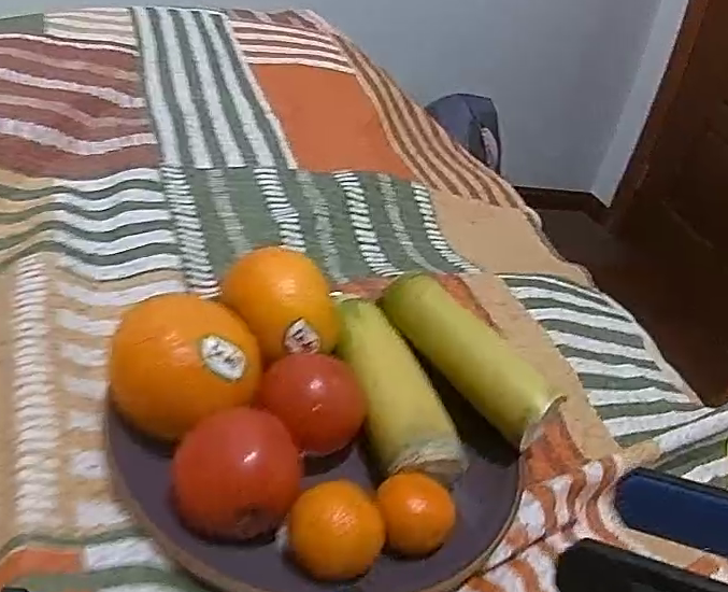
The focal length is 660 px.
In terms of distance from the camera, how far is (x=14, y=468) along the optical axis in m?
0.22

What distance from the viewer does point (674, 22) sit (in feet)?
6.22

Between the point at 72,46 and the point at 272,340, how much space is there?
0.39 meters

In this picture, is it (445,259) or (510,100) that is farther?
(510,100)

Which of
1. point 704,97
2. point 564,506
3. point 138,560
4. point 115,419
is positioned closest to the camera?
point 138,560

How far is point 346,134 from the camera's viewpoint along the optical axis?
1.871 ft

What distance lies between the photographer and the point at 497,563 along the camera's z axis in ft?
0.87

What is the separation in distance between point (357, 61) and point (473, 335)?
18.74 inches

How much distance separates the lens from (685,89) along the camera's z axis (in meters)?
1.93

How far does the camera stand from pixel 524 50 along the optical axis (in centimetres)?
178.2

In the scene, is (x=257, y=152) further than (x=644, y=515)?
Yes

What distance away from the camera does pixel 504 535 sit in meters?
0.27

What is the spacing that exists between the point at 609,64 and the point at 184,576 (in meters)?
2.16

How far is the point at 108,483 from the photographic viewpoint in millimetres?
243

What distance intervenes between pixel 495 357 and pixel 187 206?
0.767 feet

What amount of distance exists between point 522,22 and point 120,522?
180.9 cm

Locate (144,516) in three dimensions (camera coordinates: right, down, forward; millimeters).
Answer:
(-81, 82, 228)

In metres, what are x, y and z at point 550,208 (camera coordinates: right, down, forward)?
(0.662, -0.323, 2.265)

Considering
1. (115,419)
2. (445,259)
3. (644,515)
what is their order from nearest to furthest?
(644,515) → (115,419) → (445,259)

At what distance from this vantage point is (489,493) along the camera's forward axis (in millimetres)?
284

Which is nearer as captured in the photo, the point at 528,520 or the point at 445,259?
the point at 528,520

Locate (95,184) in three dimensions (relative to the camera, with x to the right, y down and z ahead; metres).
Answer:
(-0.181, -0.083, 0.429)

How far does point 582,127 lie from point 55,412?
214.5 centimetres
